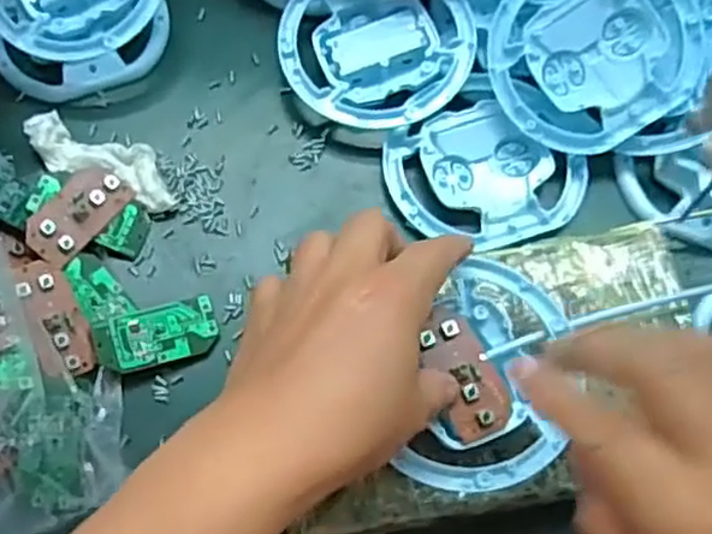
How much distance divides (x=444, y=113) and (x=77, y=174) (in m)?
0.20

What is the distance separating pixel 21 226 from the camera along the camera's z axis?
1.290 feet

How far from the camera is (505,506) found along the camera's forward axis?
359 mm

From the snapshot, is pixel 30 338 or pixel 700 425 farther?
pixel 30 338

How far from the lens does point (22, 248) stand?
0.39 m

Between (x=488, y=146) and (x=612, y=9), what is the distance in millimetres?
91

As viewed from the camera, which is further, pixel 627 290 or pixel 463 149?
pixel 463 149

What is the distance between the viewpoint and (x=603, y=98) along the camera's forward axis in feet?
1.45

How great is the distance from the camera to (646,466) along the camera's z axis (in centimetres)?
25.4

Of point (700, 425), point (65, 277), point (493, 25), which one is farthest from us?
point (493, 25)

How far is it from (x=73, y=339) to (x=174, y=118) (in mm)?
145

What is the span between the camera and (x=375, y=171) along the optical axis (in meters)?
0.45

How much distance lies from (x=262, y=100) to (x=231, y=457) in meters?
0.26

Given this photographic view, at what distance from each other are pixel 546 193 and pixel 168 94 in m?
0.22

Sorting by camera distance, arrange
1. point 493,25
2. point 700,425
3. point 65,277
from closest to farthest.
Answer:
point 700,425, point 65,277, point 493,25

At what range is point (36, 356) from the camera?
0.37 m

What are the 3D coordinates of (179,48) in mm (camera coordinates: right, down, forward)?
(-106, -129, 479)

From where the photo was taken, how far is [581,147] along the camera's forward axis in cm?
44.5

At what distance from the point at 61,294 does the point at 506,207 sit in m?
0.23

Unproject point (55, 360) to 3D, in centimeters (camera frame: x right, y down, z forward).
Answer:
(-14.4, 4.5, 37.0)

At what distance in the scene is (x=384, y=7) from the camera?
0.47m

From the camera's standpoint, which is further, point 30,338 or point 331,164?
point 331,164

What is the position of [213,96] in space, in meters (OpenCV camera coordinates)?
(-0.083, -0.097, 0.462)
